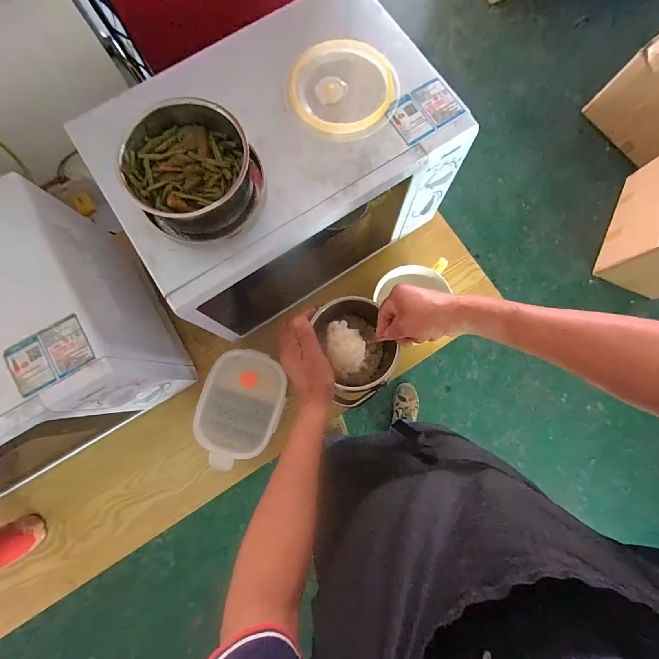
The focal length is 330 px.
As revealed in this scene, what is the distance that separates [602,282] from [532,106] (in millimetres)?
1019

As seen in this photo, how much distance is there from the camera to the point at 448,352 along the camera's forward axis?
1.497m

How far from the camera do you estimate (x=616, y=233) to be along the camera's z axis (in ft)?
5.040

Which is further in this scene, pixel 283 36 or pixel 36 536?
pixel 36 536

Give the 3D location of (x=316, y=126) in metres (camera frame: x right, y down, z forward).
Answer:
(-0.018, -0.272, 0.436)

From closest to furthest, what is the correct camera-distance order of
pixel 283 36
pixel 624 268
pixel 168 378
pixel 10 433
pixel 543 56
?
pixel 10 433
pixel 283 36
pixel 168 378
pixel 624 268
pixel 543 56

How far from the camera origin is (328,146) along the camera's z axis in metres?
0.439

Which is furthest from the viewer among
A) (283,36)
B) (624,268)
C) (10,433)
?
(624,268)

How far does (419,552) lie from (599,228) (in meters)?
1.942

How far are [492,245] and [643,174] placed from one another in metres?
0.713

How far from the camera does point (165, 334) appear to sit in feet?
1.914

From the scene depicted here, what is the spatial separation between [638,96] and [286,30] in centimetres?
183.8

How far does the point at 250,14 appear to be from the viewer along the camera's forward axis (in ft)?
1.810

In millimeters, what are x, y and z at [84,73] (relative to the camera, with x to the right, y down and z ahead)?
(-397, -416, 530)

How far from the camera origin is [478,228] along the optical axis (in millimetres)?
1649

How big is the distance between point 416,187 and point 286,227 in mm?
224

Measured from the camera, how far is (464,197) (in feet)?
5.554

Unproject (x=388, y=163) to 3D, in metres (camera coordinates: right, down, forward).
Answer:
(0.079, -0.221, 0.434)

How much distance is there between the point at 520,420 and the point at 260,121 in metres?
1.636

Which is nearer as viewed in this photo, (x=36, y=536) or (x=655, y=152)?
(x=36, y=536)

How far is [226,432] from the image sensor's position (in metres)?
0.593

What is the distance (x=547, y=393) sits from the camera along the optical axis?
1.506 metres

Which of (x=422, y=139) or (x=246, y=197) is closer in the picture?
(x=246, y=197)
